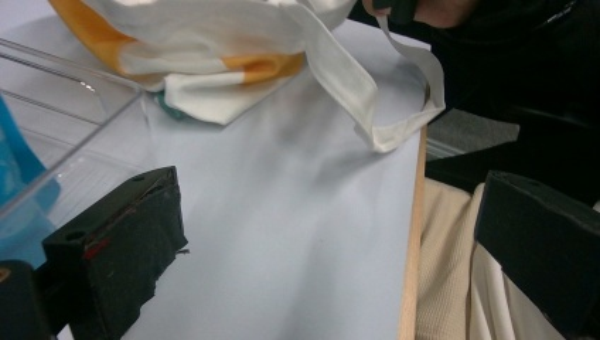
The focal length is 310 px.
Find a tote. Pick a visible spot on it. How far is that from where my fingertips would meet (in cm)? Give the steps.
Where the fingertips would meet: at (326, 190), depth ≈ 11.4 cm
Tote: at (211, 53), depth ≈ 24.4 cm
Ahead = object depth − fingertip depth = 24.4 − 11.4 = 13.0 cm
Right of the fingertips ≈ -8.0 cm
Down from the fingertips ≈ -10.1 cm
Distance = √(ahead² + right² + down²) = √(13.0² + (-8.0)² + (-10.1)²) = 18.3 cm
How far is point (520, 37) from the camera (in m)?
0.284
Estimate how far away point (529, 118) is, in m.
0.337
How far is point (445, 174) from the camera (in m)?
0.387
